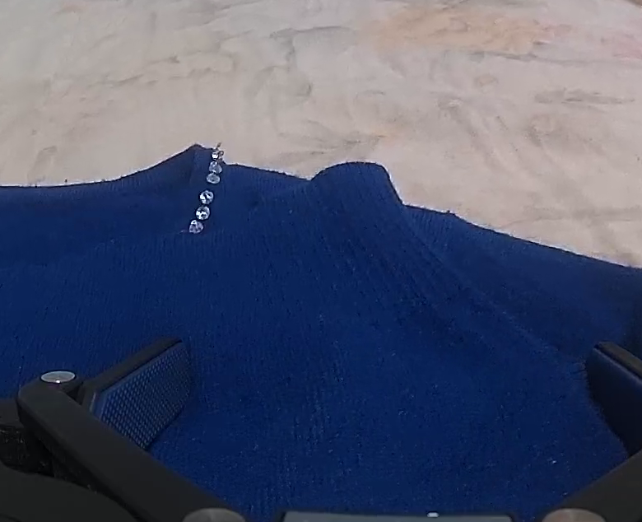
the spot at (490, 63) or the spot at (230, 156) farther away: The spot at (490, 63)
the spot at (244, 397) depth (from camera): 151mm
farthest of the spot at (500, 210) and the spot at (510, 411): The spot at (500, 210)
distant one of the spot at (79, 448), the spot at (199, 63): The spot at (199, 63)
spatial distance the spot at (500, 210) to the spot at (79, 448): 166mm
